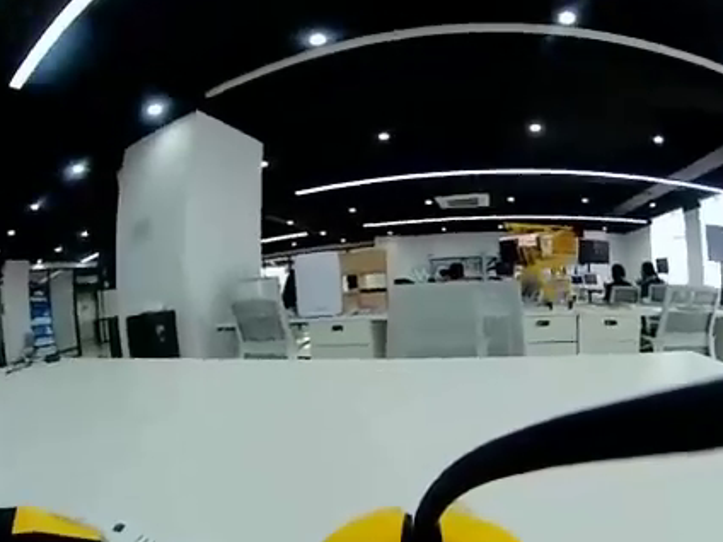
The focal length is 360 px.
Along the viewing direction, how far away is pixel (607, 207), in metres? Round it. Format: JSON
=> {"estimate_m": 4.6}
From pixel (563, 171), how far is pixel (493, 178), in metres? Round it. Format: JSON
=> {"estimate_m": 1.0}
Could you estimate how far pixel (563, 171) is from the camera, in metres? Round it. Format: JSON
=> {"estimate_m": 4.3}
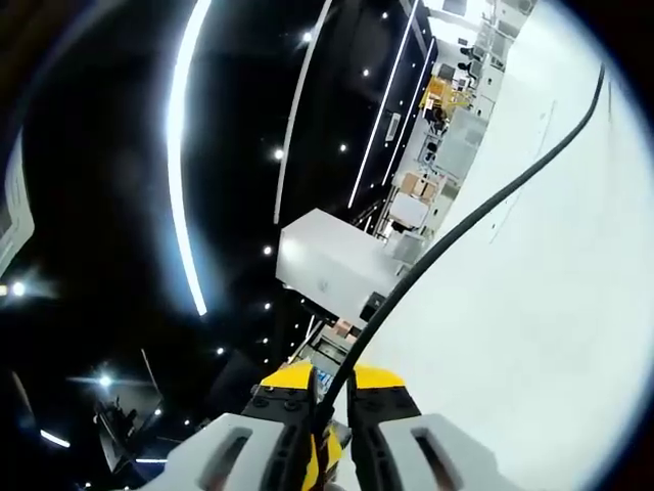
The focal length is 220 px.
Along the viewing direction, how far away is pixel (413, 149), in metres? Round it. Format: JSON
=> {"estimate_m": 4.7}
From pixel (413, 149), how far is pixel (421, 219), in metres? Round it. Format: JSON
=> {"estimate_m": 3.6}
Could you estimate how far pixel (199, 420) is from the camera, in metres? Round it. Format: JSON
=> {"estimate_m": 3.4}
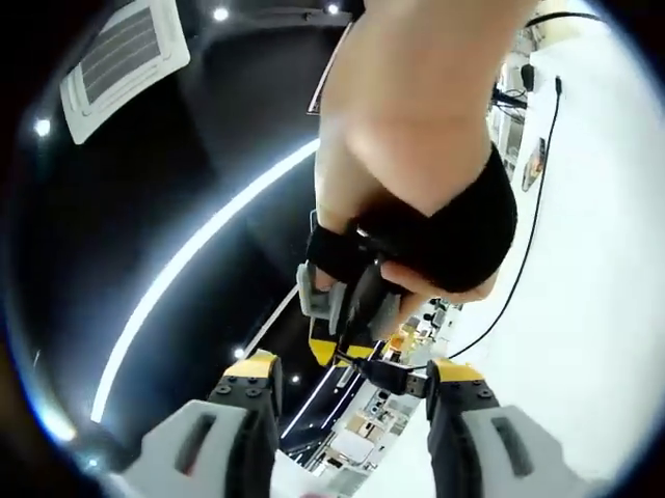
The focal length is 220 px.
Along the viewing direction, how far away is pixel (307, 426), in metres? Round it. Format: JSON
=> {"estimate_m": 4.3}
From pixel (207, 259), how far is pixel (318, 245), in metres? Round it. Format: JSON
=> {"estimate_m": 2.3}
Could you estimate how far pixel (248, 148) is from the camera, in metres? Round it. Format: JSON
=> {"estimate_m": 1.9}
